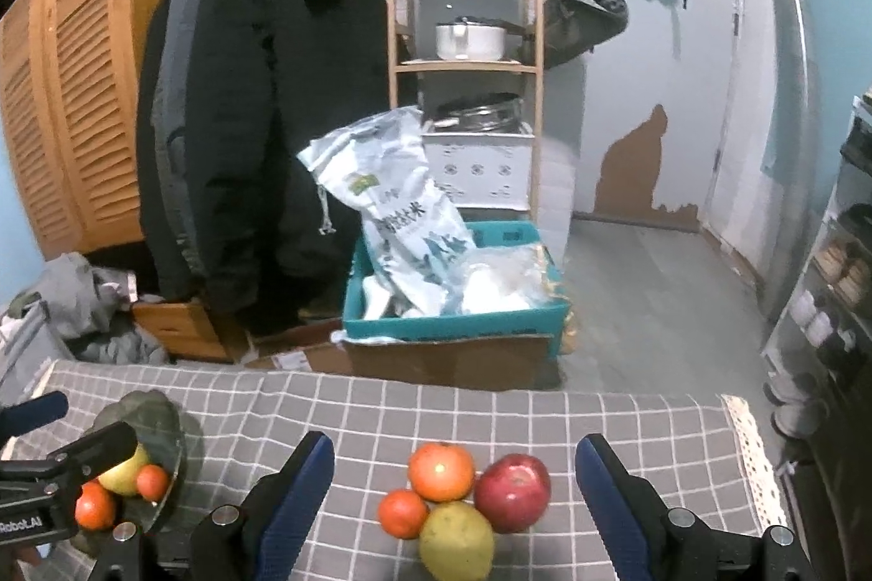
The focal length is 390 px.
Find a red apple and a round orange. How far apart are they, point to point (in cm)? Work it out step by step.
Red apple: at (515, 486), depth ≈ 30.7 cm
Round orange: at (442, 469), depth ≈ 32.1 cm
Difference across the image ≈ 6.3 cm
Depth difference = 32.1 − 30.7 = 1.4 cm
Straight-line distance = √(difference across the image² + depth difference²) = √(6.3² + 1.4²) = 6.5 cm
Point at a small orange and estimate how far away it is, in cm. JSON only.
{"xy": [404, 512], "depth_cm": 30.7}
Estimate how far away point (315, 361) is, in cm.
80.0
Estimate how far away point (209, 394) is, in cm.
42.6
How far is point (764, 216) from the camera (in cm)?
116.3
